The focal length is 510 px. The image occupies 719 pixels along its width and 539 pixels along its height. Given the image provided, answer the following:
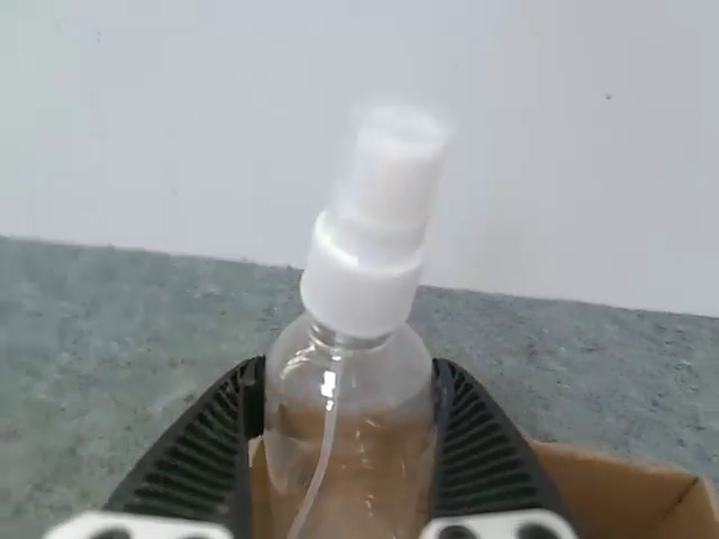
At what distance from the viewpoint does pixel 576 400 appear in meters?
0.288

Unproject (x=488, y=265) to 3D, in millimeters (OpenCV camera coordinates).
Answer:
(78, -3, 334)

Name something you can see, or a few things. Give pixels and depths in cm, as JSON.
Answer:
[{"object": "upright bottle", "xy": [348, 449], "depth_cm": 11.8}, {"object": "wall", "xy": [169, 112], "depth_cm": 29.4}]

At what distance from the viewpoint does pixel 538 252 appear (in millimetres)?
323

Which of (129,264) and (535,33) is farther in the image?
(129,264)

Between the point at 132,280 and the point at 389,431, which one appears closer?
the point at 389,431

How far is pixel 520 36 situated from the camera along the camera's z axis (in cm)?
24.8

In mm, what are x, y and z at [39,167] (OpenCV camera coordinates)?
(-215, -67, 332)

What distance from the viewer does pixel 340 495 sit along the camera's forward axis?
4.92 inches

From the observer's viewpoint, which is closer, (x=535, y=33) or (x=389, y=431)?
(x=389, y=431)

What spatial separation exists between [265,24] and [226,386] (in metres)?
0.210

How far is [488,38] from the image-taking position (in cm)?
25.1

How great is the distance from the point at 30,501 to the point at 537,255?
295mm

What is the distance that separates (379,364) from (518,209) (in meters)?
0.217

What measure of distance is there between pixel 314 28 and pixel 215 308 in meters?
0.174

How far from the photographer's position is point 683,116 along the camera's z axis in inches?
10.24

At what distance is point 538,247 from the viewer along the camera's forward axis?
320 mm

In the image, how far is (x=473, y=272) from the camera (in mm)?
339
